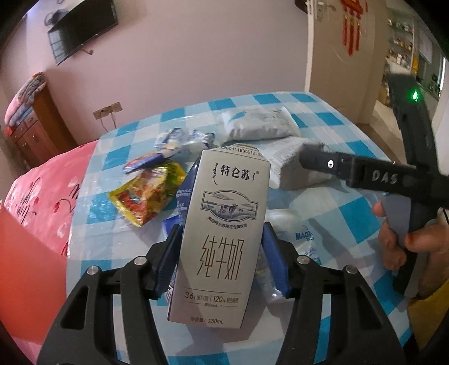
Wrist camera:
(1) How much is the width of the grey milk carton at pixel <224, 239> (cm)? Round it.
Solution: 5 cm
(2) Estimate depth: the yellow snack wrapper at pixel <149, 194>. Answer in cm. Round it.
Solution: 18 cm
